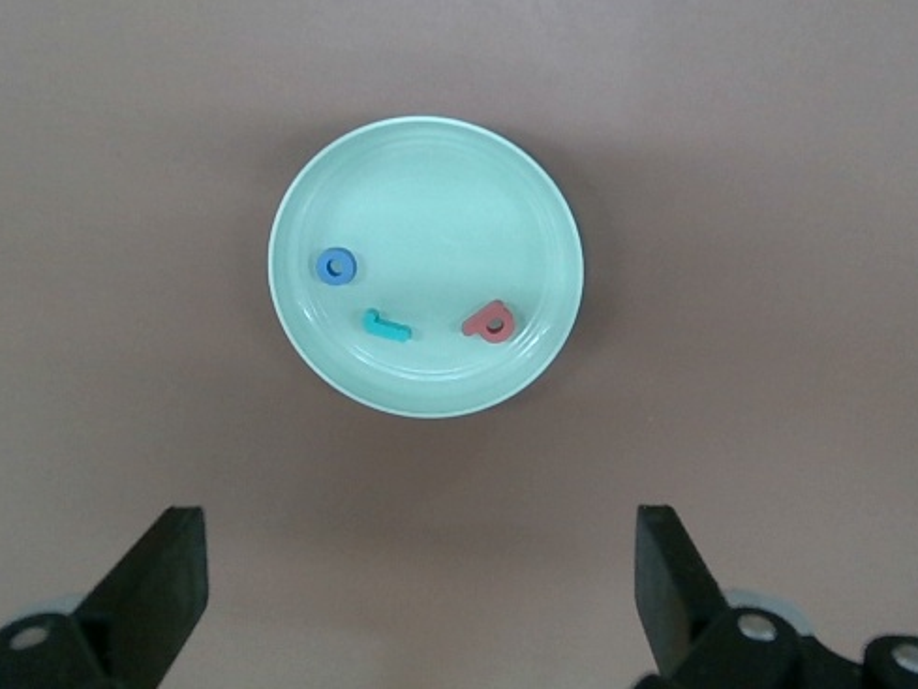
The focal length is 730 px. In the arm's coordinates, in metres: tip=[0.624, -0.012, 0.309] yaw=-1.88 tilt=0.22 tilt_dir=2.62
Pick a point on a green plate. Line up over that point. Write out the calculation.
Green plate: pixel (453, 224)
Going straight down, the gripper lands at: (475, 197)
Error right in the image ~ -0.014 m
Error up in the image ~ -0.018 m
Image right, in the arm's axes = (cos(yaw), sin(yaw)) = (cos(-1.88), sin(-1.88)) = (-0.304, -0.953)
Image up, in the arm's axes = (-sin(yaw), cos(yaw)) = (0.953, -0.304)
Move = error right * image right + error up * image up = -0.014 * (-0.304, -0.953) + (-0.018) * (0.953, -0.304) = (-0.013, 0.019) m
Goal = tip + move = (0.624, -0.012) + (-0.013, 0.019) = (0.611, 0.007) m
Length of the move = sqrt((-0.013)**2 + 0.019**2) = 0.023 m
Lined up before moving (within 0.02 m)? 0.023 >= 0.02, so no
